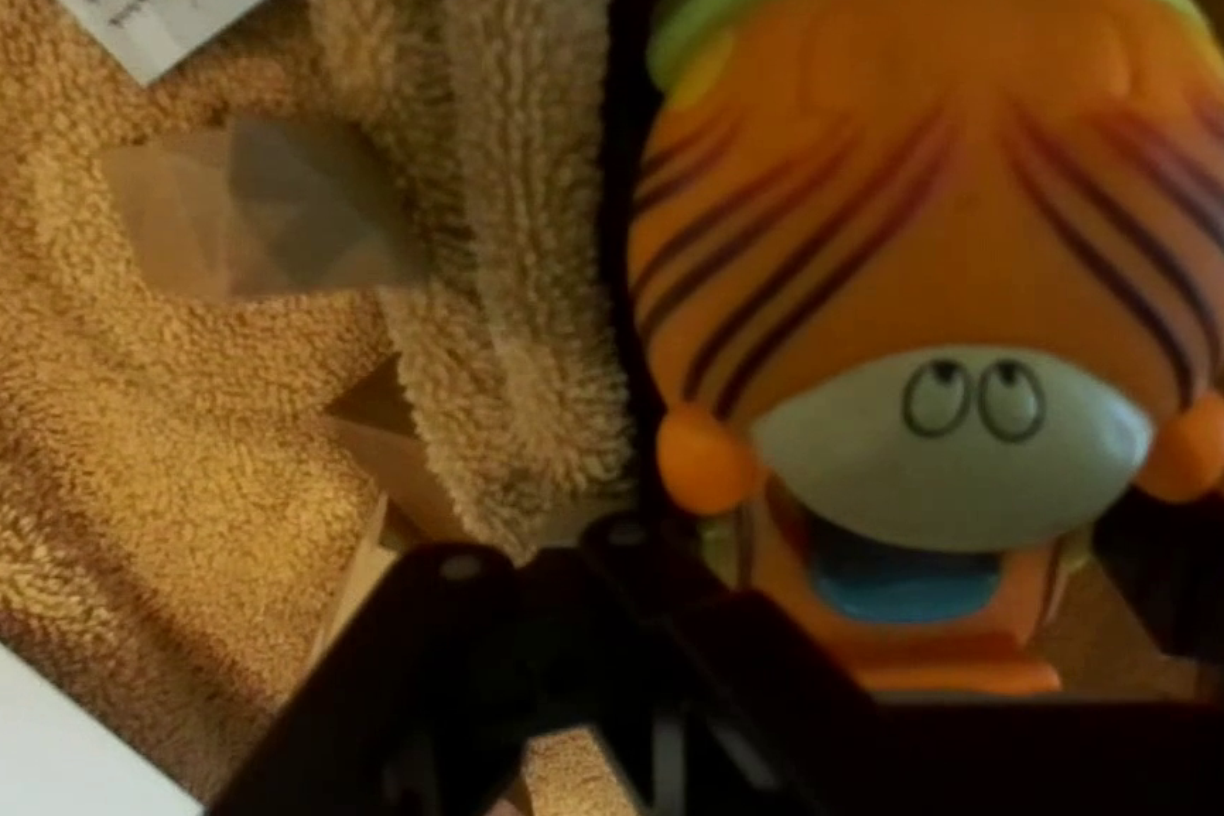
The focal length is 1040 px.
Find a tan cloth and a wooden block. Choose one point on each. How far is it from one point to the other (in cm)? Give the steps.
Tan cloth: pixel (57, 433), depth ≈ 18.8 cm
Wooden block: pixel (259, 210), depth ≈ 14.4 cm
Difference in the image plane ≈ 6.6 cm
Depth difference = 18.8 - 14.4 = 4.4 cm
Straight-line distance = √(difference in the image plane² + depth difference²) = √(6.6² + 4.4²) = 7.9 cm
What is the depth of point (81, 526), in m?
0.200
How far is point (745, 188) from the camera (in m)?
0.114
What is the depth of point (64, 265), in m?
0.167
